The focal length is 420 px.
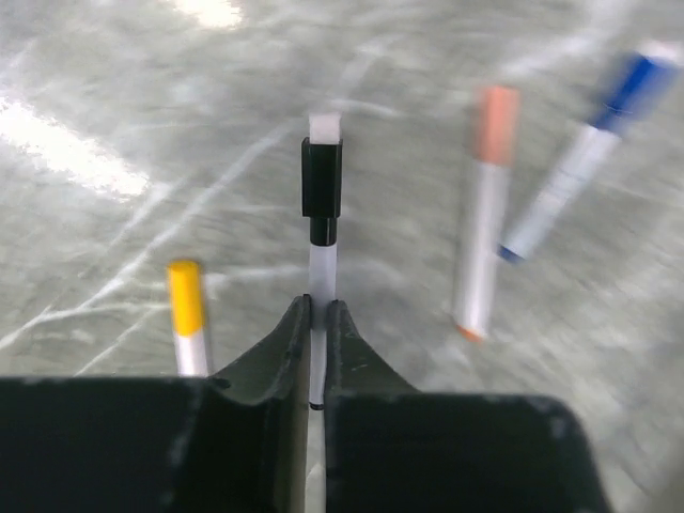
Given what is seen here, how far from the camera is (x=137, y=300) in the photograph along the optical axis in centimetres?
17.6

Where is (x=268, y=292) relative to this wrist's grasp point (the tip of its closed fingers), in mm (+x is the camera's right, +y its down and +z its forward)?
(-27, -3, 40)

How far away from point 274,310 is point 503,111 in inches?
5.26

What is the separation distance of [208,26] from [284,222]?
77mm

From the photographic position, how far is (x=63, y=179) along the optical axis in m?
0.151

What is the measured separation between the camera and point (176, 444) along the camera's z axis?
0.105ft

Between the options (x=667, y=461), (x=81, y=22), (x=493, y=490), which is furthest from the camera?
(x=667, y=461)

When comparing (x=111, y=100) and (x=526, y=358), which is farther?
(x=526, y=358)

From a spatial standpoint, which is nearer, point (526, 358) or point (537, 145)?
point (537, 145)

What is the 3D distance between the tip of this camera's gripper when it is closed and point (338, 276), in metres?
0.046

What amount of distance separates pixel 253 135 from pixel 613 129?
168mm

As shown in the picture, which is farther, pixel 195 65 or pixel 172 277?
pixel 172 277

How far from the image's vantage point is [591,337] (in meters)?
0.254

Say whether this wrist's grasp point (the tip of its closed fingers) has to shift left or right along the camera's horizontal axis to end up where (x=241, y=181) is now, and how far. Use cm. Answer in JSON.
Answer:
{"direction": "left", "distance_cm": 3.4}

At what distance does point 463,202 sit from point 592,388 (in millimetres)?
177

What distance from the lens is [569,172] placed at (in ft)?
0.639

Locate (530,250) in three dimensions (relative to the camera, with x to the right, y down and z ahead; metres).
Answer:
(0.098, -0.004, 0.215)

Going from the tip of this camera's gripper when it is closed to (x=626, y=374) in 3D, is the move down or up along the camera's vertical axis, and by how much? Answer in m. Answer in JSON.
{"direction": "down", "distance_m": 0.060}

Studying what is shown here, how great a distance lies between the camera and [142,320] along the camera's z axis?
180mm

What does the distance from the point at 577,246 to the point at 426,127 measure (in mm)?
112

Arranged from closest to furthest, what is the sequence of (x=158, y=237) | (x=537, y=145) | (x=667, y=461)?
1. (x=158, y=237)
2. (x=537, y=145)
3. (x=667, y=461)

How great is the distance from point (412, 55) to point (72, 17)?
4.64 inches

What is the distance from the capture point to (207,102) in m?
0.152

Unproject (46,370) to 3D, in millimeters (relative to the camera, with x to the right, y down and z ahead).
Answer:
(-128, 48, 179)

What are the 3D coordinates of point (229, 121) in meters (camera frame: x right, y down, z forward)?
(-0.042, -0.052, 0.156)

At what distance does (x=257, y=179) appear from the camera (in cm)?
16.8

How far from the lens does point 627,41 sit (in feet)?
0.594
